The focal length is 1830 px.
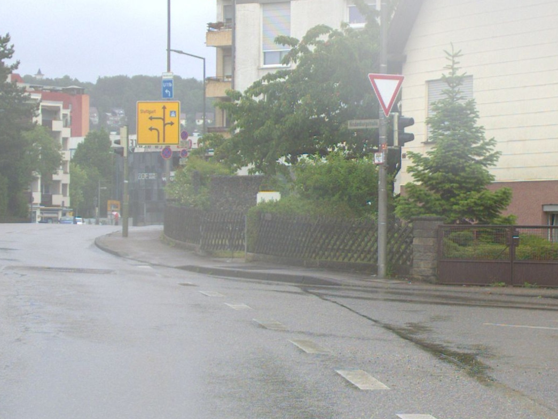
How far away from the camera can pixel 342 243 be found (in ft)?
110

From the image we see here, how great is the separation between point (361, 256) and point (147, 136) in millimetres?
30097

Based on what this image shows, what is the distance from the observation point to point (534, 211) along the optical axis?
35.2 metres

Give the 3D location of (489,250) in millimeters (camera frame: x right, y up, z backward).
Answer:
(3596, -691, -31261)

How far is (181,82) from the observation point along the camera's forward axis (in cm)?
6258

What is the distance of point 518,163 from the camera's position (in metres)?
35.7

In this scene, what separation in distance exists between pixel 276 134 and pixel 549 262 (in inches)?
512

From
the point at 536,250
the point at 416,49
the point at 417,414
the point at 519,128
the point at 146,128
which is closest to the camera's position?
the point at 417,414

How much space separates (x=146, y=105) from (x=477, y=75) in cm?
3105

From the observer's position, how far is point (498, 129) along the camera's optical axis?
36327 millimetres

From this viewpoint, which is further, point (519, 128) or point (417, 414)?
point (519, 128)

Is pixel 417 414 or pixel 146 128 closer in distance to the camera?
pixel 417 414

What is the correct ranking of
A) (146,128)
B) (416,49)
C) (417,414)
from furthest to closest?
(146,128) → (416,49) → (417,414)

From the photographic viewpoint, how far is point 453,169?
32.4 m

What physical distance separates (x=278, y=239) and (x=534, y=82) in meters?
5.80

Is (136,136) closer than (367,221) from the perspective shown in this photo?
No

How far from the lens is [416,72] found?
39.3 m

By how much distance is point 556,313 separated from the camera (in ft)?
77.0

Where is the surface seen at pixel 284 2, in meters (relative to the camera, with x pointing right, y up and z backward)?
(0.19, 7.27, -64.89)

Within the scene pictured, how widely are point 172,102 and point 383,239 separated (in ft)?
101

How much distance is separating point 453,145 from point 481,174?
0.74 meters

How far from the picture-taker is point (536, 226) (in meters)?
29.9

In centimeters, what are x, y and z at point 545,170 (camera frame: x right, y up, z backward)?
(510, 74, -3499)
